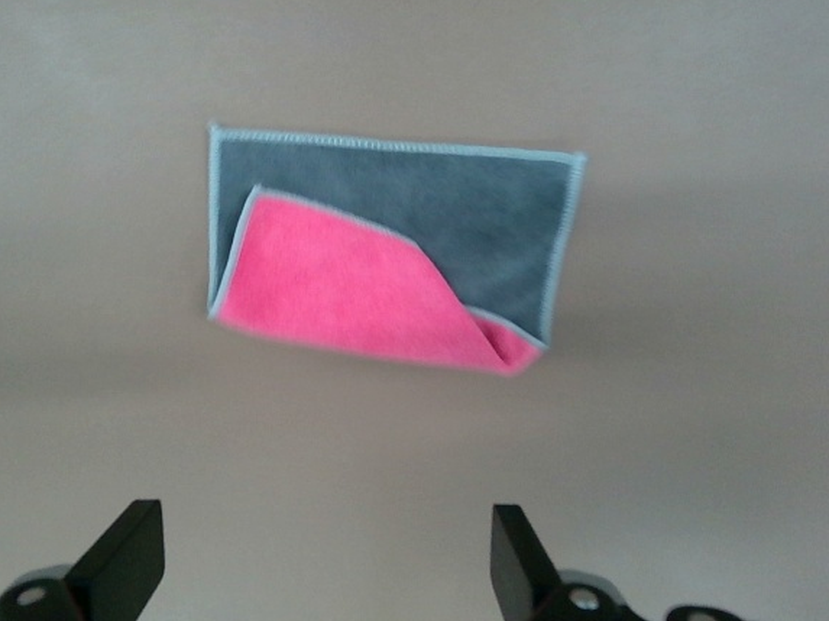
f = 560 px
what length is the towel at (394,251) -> 241 millimeters
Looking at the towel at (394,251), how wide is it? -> 149 millimeters
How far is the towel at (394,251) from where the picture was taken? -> 378 millimeters
